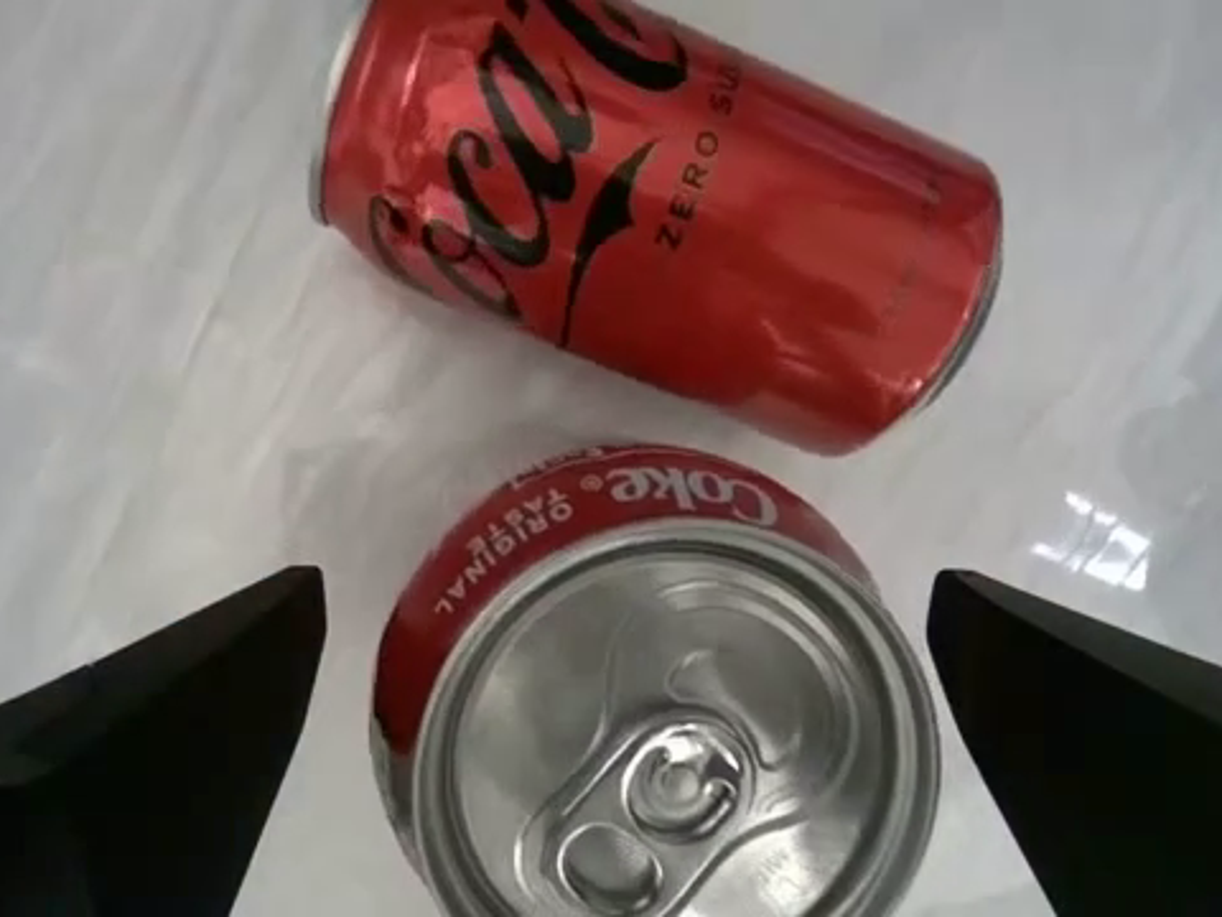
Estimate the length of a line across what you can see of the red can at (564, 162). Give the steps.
Real size ≈ 11.7 cm
Endpoints: (334, 68), (977, 331)
Apparent size = √((977 - 334)² + (331 - 68)²) = 695 px
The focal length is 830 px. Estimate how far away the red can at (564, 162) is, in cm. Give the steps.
Depth = focal length × real size / apparent size = 830 × 11.7 / 695 = 14.0 cm
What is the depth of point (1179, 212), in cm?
20.7
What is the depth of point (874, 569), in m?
0.21
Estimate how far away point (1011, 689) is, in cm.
8.8
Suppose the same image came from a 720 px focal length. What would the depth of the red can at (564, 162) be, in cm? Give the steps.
Depth = focal length × real size / apparent size = 720 × 11.7 / 695 = 12.1 cm
